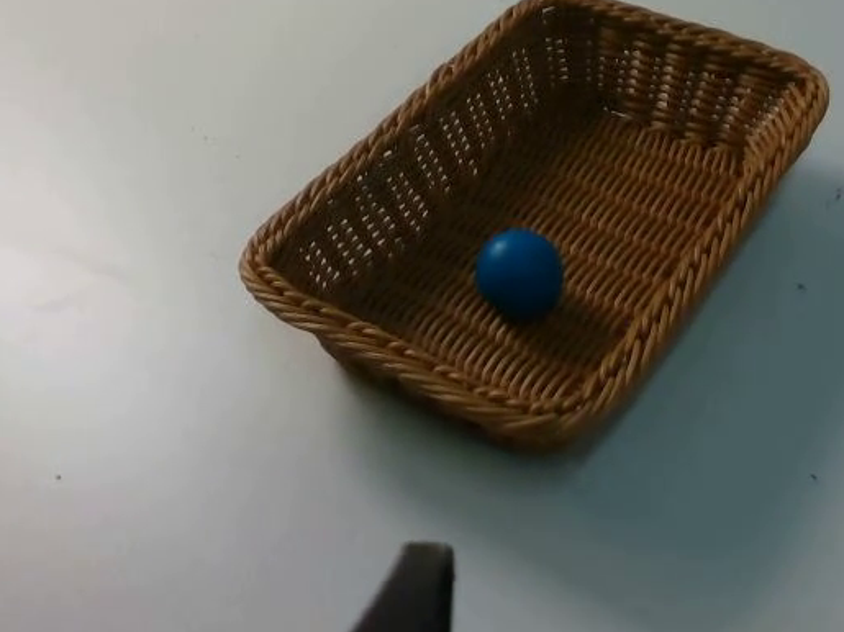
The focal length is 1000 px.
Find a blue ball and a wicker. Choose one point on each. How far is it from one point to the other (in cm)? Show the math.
Blue ball: pixel (520, 266), depth ~ 47.6 cm
Wicker: pixel (618, 130), depth ~ 59.7 cm
Difference in the image plane ~ 11.0 cm
Depth difference = 59.7 - 47.6 = 12.1 cm
Total distance = sqrt(difference in the image plane**2 + depth difference**2) = sqrt(11.0**2 + 12.1**2) = 16.4 cm
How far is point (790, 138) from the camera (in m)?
0.505
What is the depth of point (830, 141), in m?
0.595
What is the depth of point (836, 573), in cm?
42.0
